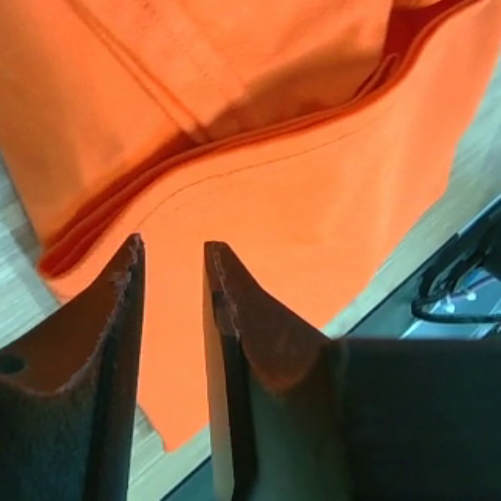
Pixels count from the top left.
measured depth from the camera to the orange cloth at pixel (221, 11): 15.1 centimeters.
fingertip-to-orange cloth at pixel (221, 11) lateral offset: Right 1.2 centimeters.
